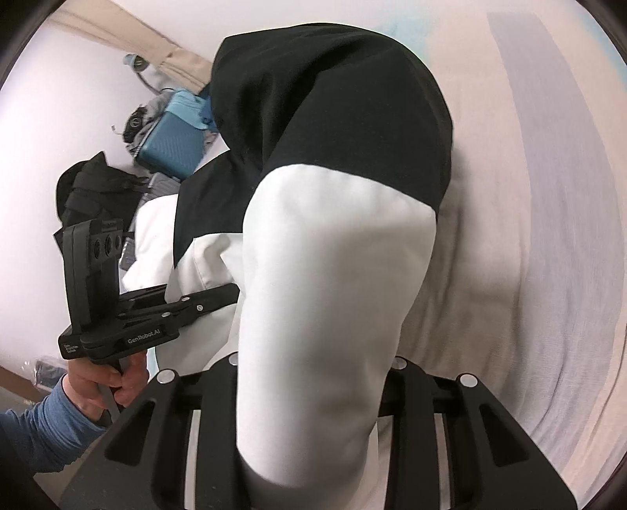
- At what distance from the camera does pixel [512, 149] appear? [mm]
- Somewhere near 180 mm.
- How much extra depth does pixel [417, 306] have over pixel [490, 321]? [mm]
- Roughly 43 mm farther from the camera.
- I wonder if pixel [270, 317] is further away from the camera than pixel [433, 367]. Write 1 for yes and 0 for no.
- 0
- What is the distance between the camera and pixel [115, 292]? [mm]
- Looks like 157 mm.
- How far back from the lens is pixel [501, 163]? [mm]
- It's about 184 mm away.
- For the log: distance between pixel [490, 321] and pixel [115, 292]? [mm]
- Close to 319 mm.
